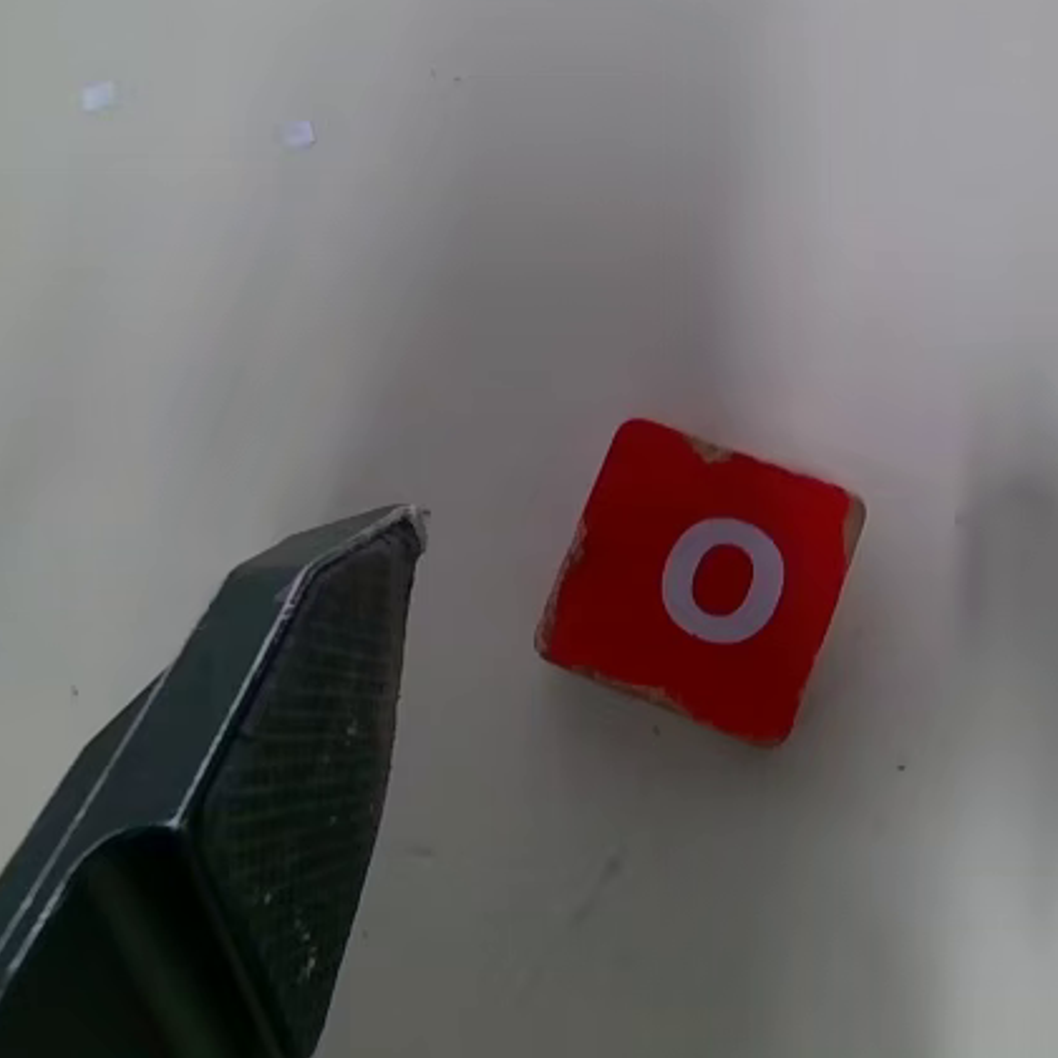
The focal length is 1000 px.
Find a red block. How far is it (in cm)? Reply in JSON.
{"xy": [709, 560], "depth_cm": 11.3}
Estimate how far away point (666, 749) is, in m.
0.115
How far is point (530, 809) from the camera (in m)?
0.113
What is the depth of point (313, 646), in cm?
7.3
